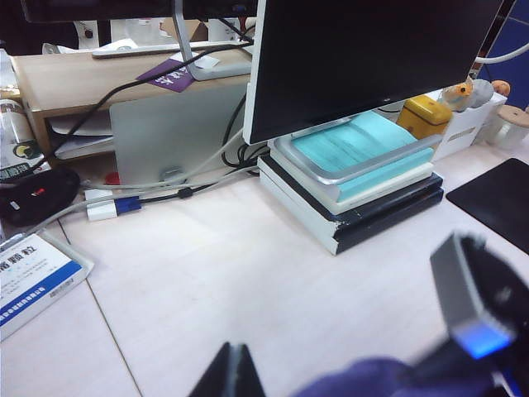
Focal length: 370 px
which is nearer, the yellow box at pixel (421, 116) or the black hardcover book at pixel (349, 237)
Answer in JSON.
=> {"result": "black hardcover book"}
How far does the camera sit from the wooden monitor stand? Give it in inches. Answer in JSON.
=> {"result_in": 23.4}
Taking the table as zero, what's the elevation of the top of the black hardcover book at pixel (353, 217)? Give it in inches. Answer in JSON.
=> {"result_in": 2.0}
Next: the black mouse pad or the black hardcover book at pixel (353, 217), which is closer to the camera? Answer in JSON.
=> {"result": "black hardcover book"}
